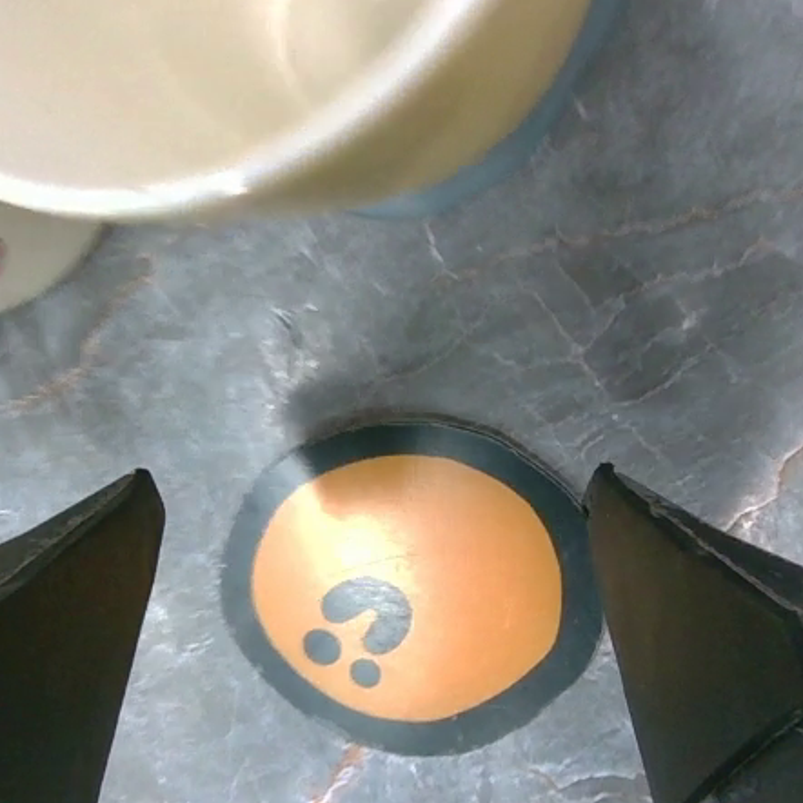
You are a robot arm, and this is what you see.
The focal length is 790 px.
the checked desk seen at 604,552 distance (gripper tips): Can't see any checked desk.
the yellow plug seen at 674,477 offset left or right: Yellow plug not found.
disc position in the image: 409,585
